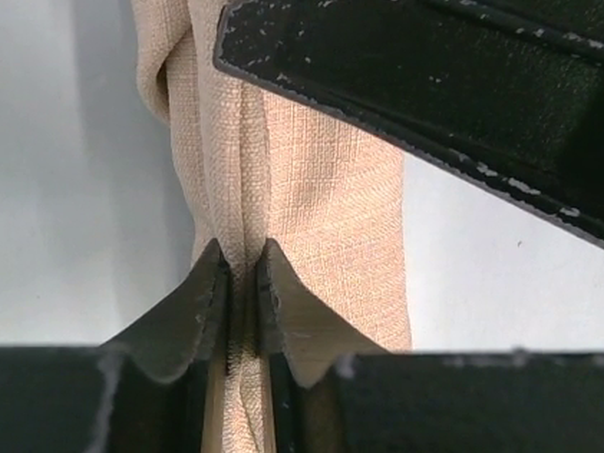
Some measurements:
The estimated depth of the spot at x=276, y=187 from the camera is 15.1 cm.
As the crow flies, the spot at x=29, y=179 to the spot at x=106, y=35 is 4.2 cm.
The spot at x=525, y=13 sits 8.6 cm from the camera.
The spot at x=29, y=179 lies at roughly 13.6 cm from the camera.
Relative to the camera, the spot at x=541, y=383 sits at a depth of 3.5 cm.
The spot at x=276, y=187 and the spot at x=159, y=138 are 3.5 cm apart.
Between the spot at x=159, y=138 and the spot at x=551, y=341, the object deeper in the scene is the spot at x=551, y=341.
